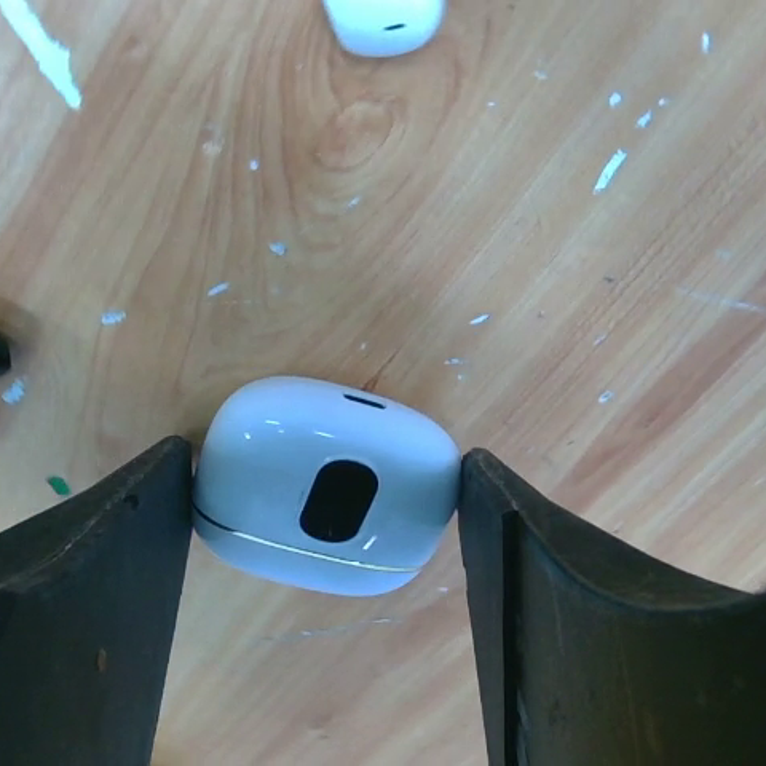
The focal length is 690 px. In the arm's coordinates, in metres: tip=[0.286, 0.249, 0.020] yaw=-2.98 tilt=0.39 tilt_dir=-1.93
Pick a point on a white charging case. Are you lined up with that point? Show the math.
White charging case: at (327, 463)
Going straight down, the gripper lands at: (324, 461)
Error right in the image ≈ -0.001 m
Error up in the image ≈ 0.009 m
Image right, in the arm's axes = (cos(yaw), sin(yaw)) = (cos(-2.98), sin(-2.98)) = (-0.987, -0.161)
Image up, in the arm's axes = (-sin(yaw), cos(yaw)) = (0.161, -0.987)
Move = error right × image right + error up × image up = -0.001 × (-0.987, -0.161) + 0.009 × (0.161, -0.987) = (0.002, -0.009) m
Goal = tip + move = (0.286, 0.249) + (0.002, -0.009) = (0.288, 0.240) m
Length of the move = √(0.002² + (-0.009)²) = 0.009 m
Lined up (within 0.02 m)? 0.009 < 0.02, so yes
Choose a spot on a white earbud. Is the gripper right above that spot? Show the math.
White earbud: at (375, 32)
Going straight down, the gripper lands at: (324, 461)
Error right in the image ≈ 0.011 m
Error up in the image ≈ 0.084 m
Image right, in the arm's axes = (cos(yaw), sin(yaw)) = (cos(-2.98), sin(-2.98)) = (-0.987, -0.161)
Image up, in the arm's axes = (-sin(yaw), cos(yaw)) = (0.161, -0.987)
Move = error right × image right + error up × image up = 0.011 × (-0.987, -0.161) + 0.084 × (0.161, -0.987) = (0.003, -0.085) m
Goal = tip + move = (0.286, 0.249) + (0.003, -0.085) = (0.289, 0.164) m
Length of the move = √(0.003² + (-0.085)²) = 0.085 m
Lined up (within 0.02 m)? 0.085 ≥ 0.02, so no
